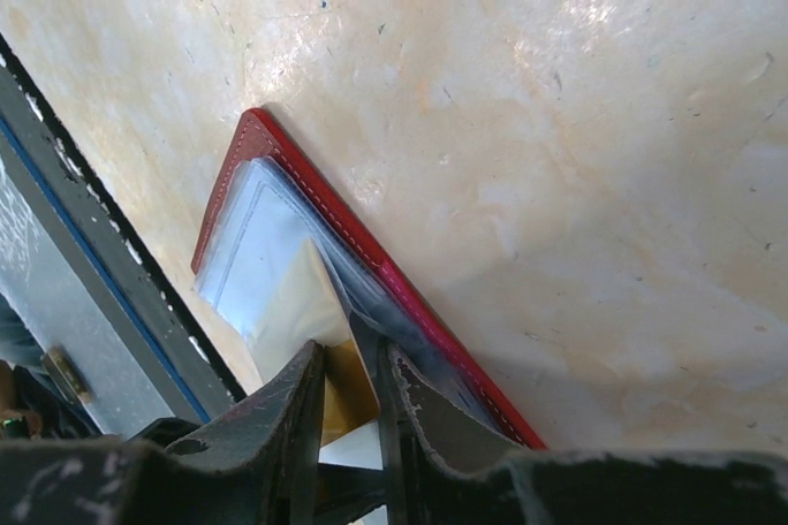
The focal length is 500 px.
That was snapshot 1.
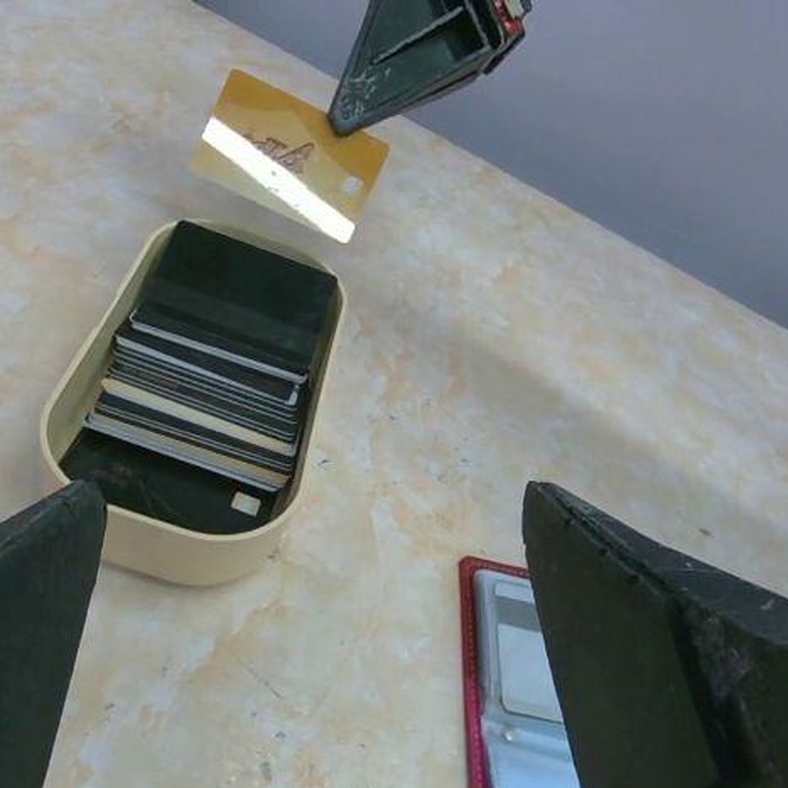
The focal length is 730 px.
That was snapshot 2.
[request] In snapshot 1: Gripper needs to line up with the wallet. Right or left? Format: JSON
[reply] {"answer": "left"}
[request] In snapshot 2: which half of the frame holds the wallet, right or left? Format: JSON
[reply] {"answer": "right"}
